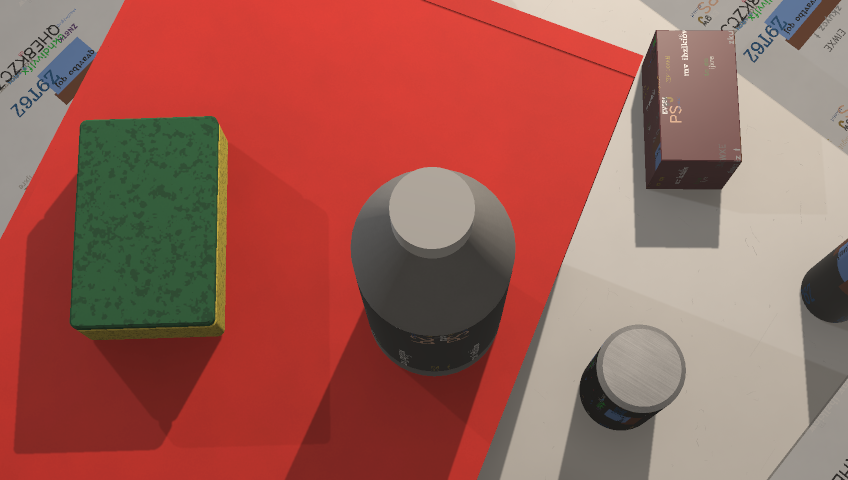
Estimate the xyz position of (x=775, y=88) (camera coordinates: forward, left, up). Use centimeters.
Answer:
(177.3, -52.3, 22.5)

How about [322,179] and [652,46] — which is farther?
[652,46]

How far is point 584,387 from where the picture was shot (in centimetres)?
95.8

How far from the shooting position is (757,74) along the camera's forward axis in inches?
70.06

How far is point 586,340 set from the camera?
3.307 ft

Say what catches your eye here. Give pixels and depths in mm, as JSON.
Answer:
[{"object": "bottle", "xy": [433, 268], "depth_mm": 434}, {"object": "can", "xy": [632, 377], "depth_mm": 877}]

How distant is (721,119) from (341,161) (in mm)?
478

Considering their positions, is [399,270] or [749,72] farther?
[749,72]

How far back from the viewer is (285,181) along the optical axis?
599 mm

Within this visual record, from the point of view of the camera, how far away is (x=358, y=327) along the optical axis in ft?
1.897

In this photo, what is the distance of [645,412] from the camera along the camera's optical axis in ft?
2.866

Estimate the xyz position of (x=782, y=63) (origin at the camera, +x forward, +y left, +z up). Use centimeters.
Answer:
(178.4, -53.6, 26.4)

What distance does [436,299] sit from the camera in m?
0.446

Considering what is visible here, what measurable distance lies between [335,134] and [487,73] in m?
0.084

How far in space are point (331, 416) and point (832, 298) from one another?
0.536 metres

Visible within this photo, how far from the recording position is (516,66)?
2.013 feet

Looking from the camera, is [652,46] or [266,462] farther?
[652,46]

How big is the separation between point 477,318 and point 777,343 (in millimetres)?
609
